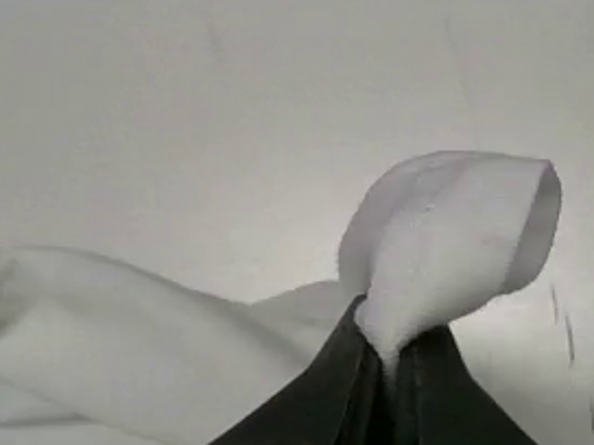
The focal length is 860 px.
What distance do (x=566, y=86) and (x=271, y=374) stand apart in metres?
0.202

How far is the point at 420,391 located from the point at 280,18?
1.283ft

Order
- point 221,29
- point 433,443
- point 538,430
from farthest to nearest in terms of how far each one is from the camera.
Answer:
point 221,29, point 538,430, point 433,443

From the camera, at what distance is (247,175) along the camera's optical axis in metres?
0.450

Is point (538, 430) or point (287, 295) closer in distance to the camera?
point (538, 430)

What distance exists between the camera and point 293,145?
1.468ft

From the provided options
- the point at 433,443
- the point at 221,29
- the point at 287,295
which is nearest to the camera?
the point at 433,443

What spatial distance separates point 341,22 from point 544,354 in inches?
7.98

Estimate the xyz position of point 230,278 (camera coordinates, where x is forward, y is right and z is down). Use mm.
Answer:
(440, -32, 28)

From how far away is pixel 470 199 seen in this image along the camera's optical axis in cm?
12.5

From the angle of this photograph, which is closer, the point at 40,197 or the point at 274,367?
the point at 274,367

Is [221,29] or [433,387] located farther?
[221,29]

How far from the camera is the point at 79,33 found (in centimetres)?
49.6

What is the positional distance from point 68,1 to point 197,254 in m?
0.169

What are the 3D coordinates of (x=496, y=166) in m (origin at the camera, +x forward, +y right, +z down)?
(0.131, 0.031, -0.009)

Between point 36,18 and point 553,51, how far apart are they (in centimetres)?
28.8

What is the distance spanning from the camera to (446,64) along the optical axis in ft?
1.429

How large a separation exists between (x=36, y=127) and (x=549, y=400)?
307mm

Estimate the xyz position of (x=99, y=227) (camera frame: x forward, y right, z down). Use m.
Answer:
(0.465, -0.100, 0.003)

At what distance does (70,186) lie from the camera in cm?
47.5

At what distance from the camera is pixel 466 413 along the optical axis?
0.091 m

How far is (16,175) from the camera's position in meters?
0.485

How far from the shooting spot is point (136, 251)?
45.6 cm
